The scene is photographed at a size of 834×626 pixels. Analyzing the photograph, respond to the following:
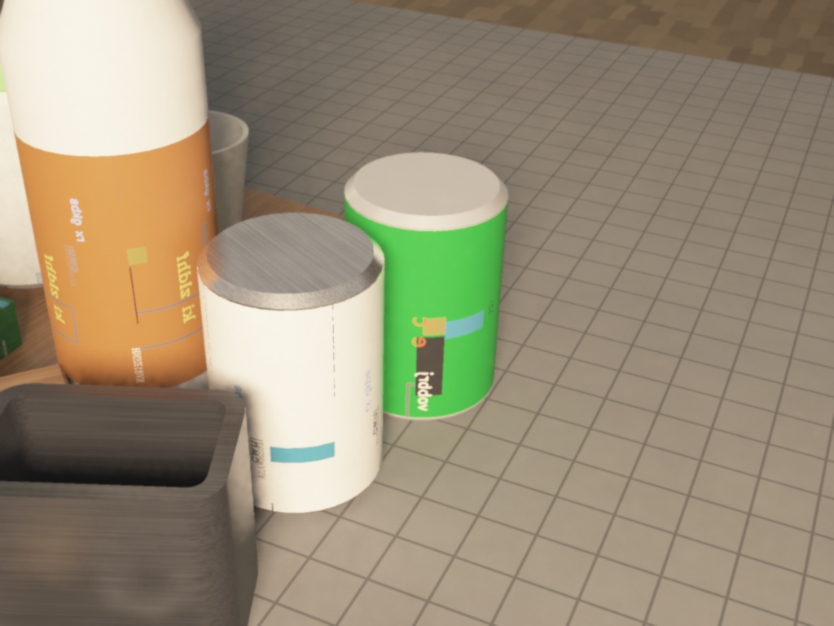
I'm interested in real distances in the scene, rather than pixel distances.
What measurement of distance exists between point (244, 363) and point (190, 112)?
0.099m

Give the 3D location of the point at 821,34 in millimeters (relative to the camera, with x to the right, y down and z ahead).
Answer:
(1393, -958, 3604)

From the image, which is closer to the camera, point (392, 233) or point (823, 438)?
point (392, 233)

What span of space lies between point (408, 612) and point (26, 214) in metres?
0.313

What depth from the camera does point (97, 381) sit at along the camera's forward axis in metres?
0.447

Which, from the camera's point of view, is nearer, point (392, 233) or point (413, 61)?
point (392, 233)

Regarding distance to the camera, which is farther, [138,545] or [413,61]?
[413,61]

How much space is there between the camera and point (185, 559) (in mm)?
346

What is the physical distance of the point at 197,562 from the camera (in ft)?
1.139

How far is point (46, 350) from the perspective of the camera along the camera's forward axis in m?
0.544

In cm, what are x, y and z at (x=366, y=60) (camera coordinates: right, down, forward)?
(-4.5, -22.6, 93.7)

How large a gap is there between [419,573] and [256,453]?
0.268 feet

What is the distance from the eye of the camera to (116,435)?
0.387 m

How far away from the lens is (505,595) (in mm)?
411

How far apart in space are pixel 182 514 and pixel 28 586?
0.216 feet

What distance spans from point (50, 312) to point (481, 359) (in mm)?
194

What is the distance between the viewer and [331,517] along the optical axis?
1.461ft

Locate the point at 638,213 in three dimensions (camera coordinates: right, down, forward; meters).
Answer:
(0.147, -0.066, 0.695)

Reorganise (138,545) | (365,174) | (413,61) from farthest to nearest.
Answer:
(413,61) > (365,174) > (138,545)

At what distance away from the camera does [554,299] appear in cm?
60.0

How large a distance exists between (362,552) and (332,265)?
11.9 cm

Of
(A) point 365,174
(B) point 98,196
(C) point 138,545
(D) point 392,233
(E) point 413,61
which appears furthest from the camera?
(E) point 413,61

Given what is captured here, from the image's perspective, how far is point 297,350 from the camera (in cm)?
39.6
